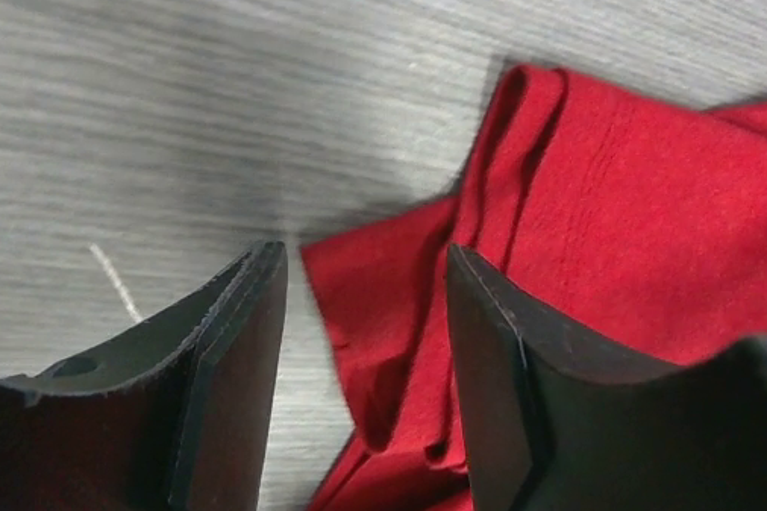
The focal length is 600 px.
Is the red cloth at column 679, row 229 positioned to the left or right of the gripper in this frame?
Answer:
Right.
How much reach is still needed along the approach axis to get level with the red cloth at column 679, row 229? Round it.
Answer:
3 cm.
